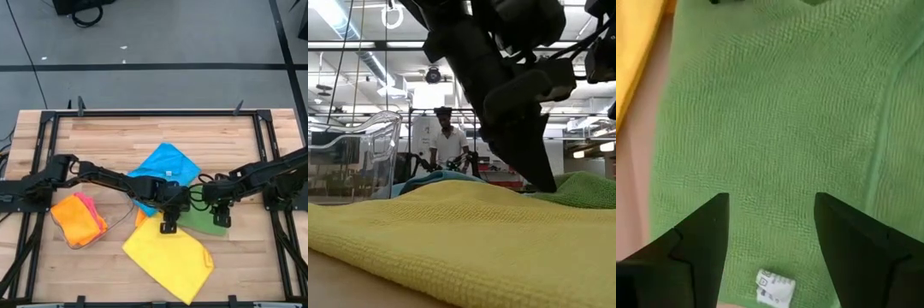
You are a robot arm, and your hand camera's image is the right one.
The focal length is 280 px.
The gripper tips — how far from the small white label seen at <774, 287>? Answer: about 3.3 inches
